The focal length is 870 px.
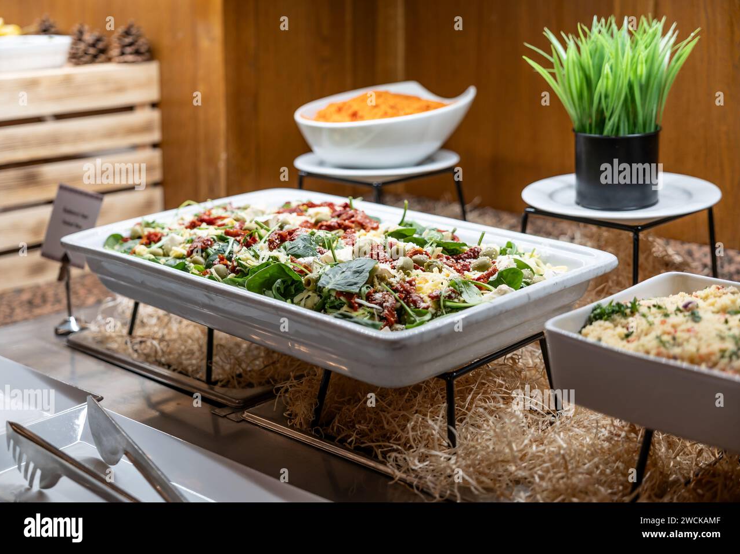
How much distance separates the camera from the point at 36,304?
9.58 feet

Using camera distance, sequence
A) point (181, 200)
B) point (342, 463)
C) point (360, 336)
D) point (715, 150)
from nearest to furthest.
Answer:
point (360, 336)
point (342, 463)
point (715, 150)
point (181, 200)

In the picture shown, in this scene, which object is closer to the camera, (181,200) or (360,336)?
(360,336)

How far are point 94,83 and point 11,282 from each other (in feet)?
2.57

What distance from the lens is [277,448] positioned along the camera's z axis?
180 centimetres

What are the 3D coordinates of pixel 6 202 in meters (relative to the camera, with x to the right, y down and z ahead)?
(-1.26, -0.26, 3.02)

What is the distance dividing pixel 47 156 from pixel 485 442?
215cm

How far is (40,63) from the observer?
10.3 feet

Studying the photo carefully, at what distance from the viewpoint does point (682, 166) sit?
2.94 metres

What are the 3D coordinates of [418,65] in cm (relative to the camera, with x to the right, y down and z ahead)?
(21, -90, 373)

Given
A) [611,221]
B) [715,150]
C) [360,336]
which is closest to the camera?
[360,336]

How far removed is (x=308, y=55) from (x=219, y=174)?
0.64 meters

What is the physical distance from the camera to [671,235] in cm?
305

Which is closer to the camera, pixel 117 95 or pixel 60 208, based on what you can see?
pixel 60 208

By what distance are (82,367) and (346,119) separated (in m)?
1.13

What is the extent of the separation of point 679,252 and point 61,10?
2.69 metres

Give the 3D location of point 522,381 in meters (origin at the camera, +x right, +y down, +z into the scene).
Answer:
(0.34, 0.24, 1.98)

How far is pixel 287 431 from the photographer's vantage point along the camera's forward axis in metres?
1.86

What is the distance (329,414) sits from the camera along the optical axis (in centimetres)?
193

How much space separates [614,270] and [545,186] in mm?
375

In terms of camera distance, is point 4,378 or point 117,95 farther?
point 117,95

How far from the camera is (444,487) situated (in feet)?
5.20

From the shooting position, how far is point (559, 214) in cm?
208
